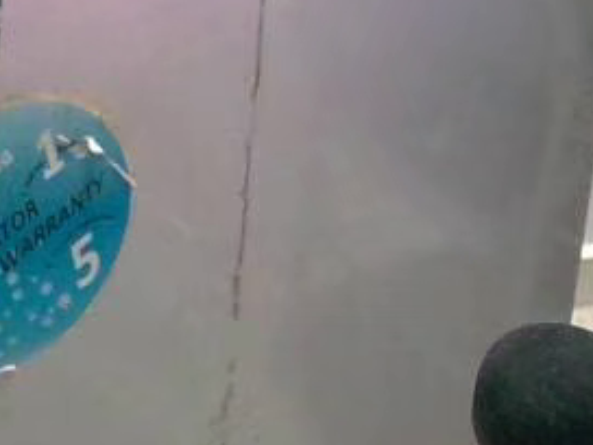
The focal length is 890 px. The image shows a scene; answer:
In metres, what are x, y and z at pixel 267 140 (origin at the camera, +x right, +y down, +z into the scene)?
(-0.011, -0.026, 0.297)

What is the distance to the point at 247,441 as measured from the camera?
1.115 feet

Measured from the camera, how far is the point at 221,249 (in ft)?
0.952

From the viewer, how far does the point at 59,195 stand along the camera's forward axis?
0.715 feet

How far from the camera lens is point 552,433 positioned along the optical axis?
0.288 feet

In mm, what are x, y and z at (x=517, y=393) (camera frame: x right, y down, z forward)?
(23, 18, 95)

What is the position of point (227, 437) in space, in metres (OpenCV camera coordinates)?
(-0.026, 0.081, 0.330)

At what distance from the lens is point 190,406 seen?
30.2 cm

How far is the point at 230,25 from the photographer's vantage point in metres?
0.269

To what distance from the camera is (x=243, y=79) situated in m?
0.280

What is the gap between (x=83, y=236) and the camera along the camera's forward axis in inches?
9.05

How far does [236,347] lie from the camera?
1.034 ft
